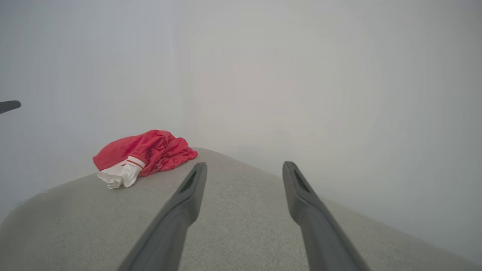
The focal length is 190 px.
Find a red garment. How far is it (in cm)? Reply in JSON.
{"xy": [163, 151], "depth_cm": 47.6}
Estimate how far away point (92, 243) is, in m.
0.28
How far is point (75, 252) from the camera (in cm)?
26.8
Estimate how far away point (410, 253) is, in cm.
28.5
